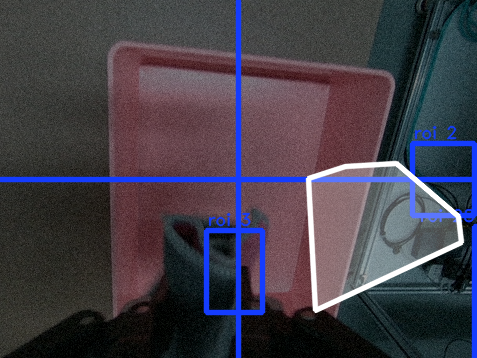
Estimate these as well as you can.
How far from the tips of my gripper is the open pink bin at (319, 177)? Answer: 25.6 centimeters
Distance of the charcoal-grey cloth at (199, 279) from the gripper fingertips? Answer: 3.9 centimeters
